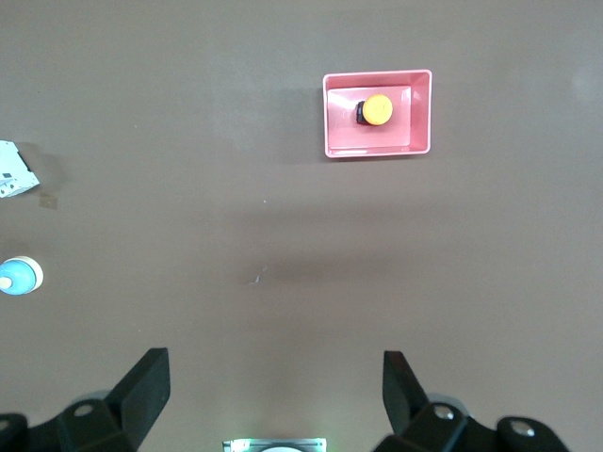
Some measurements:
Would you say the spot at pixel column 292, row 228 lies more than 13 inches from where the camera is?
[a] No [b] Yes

[b]

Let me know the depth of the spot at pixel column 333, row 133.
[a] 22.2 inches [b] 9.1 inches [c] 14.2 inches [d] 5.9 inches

[a]

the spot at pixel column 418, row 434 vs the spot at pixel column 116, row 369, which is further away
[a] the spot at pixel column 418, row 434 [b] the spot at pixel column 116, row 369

[b]

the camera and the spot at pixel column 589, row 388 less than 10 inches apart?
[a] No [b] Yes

[a]

